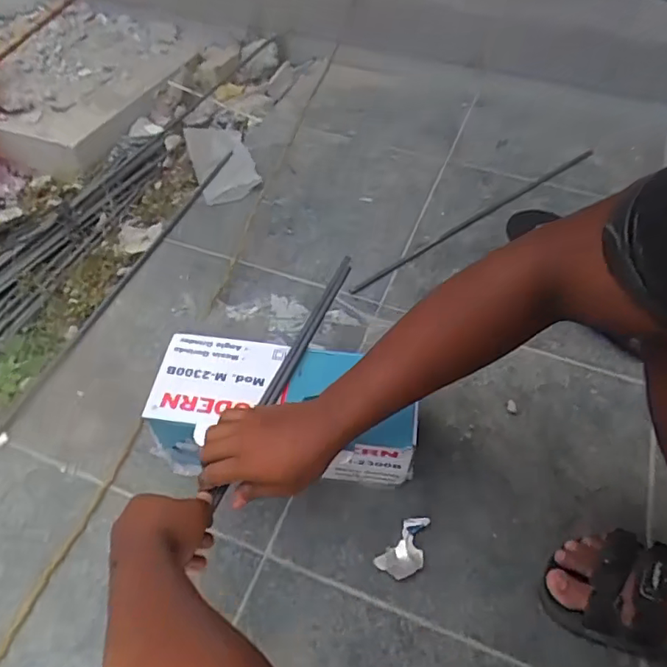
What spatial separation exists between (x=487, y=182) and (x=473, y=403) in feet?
1.60

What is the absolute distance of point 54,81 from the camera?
1.15 m

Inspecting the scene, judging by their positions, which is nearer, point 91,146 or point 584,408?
point 584,408

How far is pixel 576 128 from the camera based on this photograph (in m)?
1.15

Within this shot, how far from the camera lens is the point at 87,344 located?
74.6 cm

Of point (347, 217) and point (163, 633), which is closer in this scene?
point (163, 633)

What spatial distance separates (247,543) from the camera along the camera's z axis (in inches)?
24.34

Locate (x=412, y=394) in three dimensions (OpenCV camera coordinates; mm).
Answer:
(70, 55, 484)

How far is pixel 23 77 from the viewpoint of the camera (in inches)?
44.92

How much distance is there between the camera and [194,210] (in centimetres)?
95.0

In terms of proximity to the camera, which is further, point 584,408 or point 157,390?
point 584,408

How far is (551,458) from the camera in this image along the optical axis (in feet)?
2.27

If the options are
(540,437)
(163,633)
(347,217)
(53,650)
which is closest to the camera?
(163,633)

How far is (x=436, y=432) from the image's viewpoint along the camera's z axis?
69.9 centimetres

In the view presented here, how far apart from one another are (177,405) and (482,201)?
26.76 inches

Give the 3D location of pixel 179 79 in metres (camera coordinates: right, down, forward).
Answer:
(-0.335, -0.550, 1.180)

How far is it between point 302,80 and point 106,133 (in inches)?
18.87

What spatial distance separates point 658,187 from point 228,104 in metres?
1.03

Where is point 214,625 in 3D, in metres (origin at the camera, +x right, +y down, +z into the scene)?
(-0.065, 0.160, 0.298)

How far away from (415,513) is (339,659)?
0.17 meters

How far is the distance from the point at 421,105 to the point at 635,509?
0.99 meters

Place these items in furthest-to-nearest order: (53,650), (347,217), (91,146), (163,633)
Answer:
(91,146)
(347,217)
(53,650)
(163,633)

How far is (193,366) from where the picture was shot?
62.6 cm
